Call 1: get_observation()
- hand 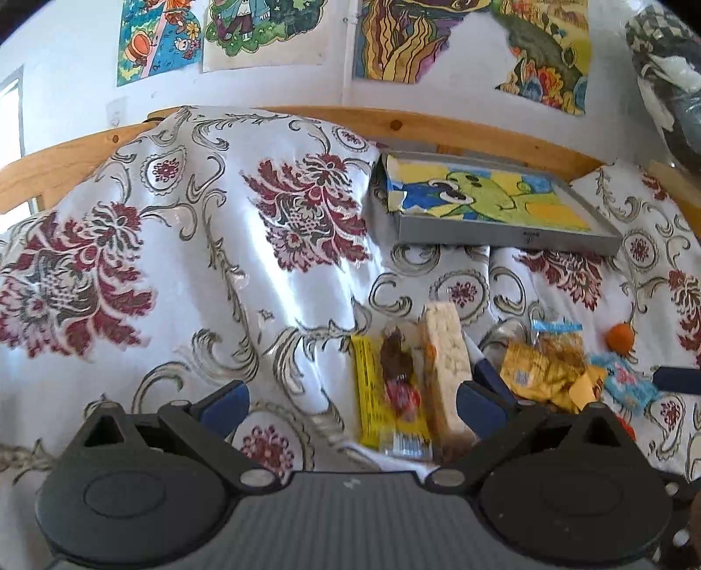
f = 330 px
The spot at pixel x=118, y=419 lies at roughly 7.5 centimeters from the camera.
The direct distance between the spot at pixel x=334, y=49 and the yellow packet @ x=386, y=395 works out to 60.8 centimeters.
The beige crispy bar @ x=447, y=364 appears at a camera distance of 23.4 centimeters.
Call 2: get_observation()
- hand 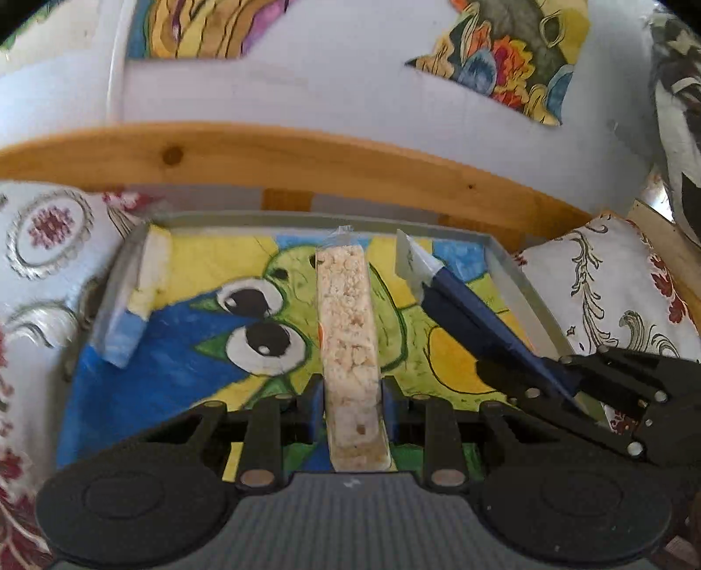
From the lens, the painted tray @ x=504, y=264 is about 31.3 centimeters away.
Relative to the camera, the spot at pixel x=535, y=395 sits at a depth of 13.8 centimeters.
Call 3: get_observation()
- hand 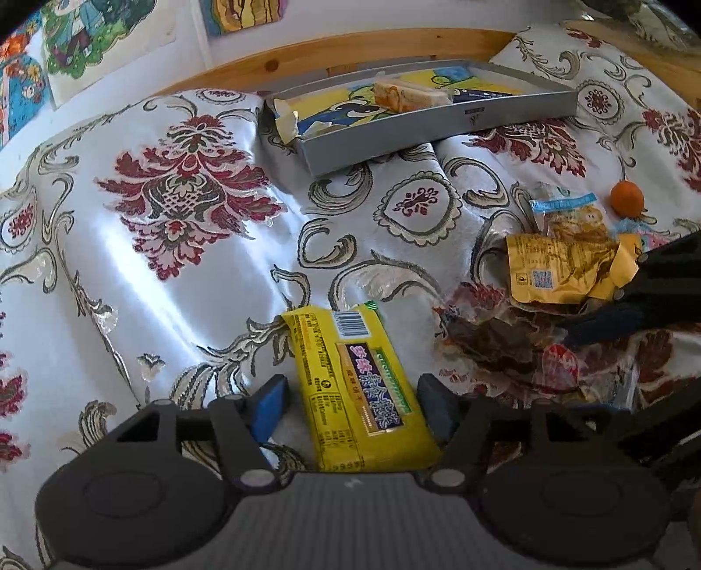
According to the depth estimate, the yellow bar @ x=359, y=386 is 14.0 centimeters from the camera.
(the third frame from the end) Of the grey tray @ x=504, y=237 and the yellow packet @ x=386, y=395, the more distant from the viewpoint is the grey tray.
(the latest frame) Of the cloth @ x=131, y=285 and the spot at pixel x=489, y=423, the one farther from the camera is the cloth @ x=131, y=285.
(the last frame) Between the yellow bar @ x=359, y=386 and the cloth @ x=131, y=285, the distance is 13.4 centimeters.
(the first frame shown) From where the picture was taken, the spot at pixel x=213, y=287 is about 25.9 centimeters away.
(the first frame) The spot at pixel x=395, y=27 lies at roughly 44.8 centimeters from the camera.
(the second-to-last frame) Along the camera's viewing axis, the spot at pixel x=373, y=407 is 13.5 centimeters out.
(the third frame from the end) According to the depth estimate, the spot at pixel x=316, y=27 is 44.9 centimeters from the camera.
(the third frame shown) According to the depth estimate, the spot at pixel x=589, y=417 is 7.5 centimeters from the camera.
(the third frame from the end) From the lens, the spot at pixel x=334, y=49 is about 47.8 centimeters away.
